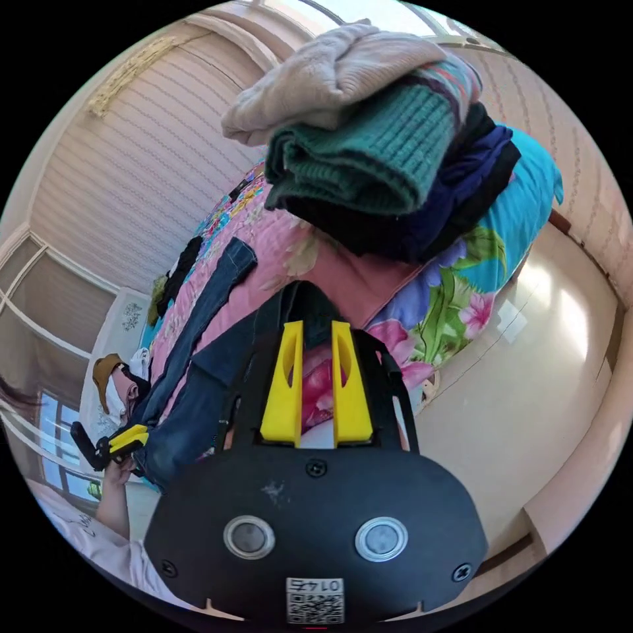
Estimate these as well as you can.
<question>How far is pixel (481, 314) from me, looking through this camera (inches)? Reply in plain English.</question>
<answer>From where the picture was taken, pixel (481, 314) is about 7.5 in away.</answer>
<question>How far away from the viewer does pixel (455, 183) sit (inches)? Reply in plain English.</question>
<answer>Pixel (455, 183) appears at a camera distance of 5.1 in.</answer>
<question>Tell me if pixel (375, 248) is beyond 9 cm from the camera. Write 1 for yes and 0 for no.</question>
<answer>1</answer>
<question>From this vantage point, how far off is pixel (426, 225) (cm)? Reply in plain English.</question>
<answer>Looking through the camera, pixel (426, 225) is about 14.4 cm away.</answer>
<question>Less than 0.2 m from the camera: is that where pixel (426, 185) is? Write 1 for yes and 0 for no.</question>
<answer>1</answer>
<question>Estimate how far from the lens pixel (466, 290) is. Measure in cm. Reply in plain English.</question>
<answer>The distance from the camera to pixel (466, 290) is 18.4 cm.</answer>
